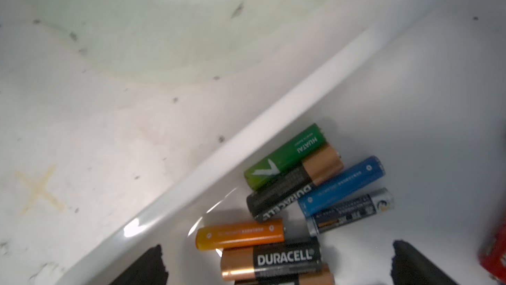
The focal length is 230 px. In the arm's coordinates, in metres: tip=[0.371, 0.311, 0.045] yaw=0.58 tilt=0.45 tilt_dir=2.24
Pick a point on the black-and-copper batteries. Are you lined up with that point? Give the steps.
Black-and-copper batteries: pixel (277, 256)
Spot straight below the gripper: (272, 227)
Offset right in the image ~ 0.003 m
Offset up in the image ~ -0.012 m
Image right, in the arm's axes = (cos(yaw), sin(yaw)) = (cos(0.58), sin(0.58)) = (0.836, 0.548)
Image up, in the arm's axes = (-sin(yaw), cos(yaw)) = (-0.548, 0.836)
Move = offset right * image right + offset up * image up = 0.003 * (0.836, 0.548) + (-0.012) * (-0.548, 0.836) = (0.009, -0.008) m
Target = tip + move = (0.371, 0.311) + (0.009, -0.008) = (0.380, 0.303) m
Distance to move = sqrt(0.009**2 + (-0.008)**2) = 0.012 m
Lined up (within 0.02 m)? 0.012 < 0.02, so yes
